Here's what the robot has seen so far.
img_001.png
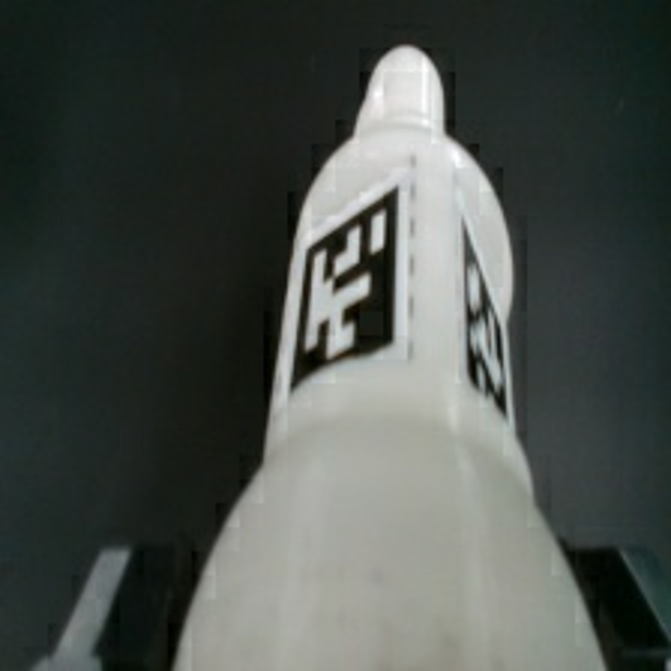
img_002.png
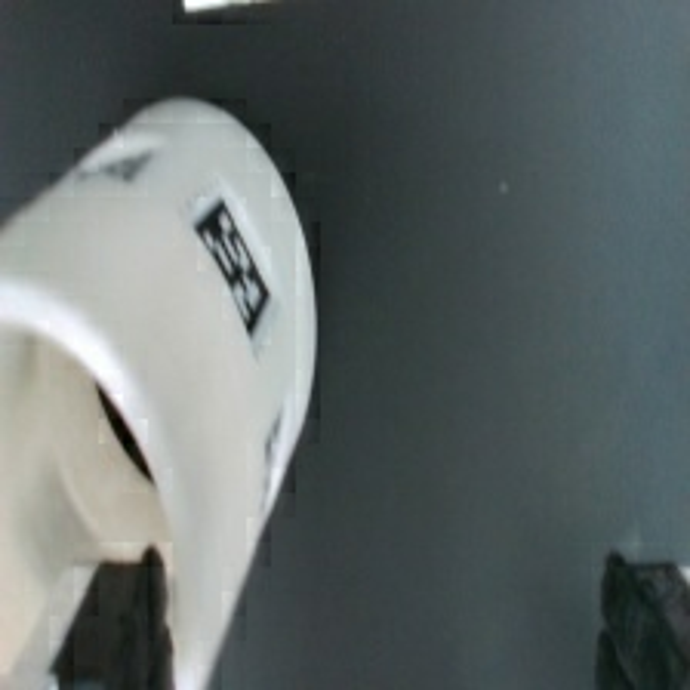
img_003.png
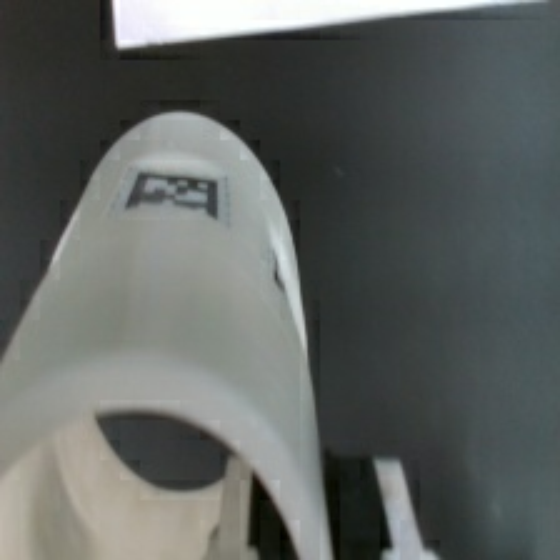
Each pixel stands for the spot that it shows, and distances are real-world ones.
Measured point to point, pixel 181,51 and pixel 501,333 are 19.1 centimeters apart.
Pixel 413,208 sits 21.0 centimeters from the camera.
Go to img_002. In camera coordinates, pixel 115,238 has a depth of 9.7 centimeters.
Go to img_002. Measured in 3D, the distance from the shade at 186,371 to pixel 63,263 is 2.4 centimeters.
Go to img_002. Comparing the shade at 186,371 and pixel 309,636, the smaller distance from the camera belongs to the shade at 186,371.
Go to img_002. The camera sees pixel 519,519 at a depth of 19.4 centimeters.
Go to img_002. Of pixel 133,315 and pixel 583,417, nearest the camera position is pixel 133,315.
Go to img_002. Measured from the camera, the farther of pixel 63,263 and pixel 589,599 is pixel 589,599.
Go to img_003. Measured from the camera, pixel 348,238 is 21.0 centimeters away.
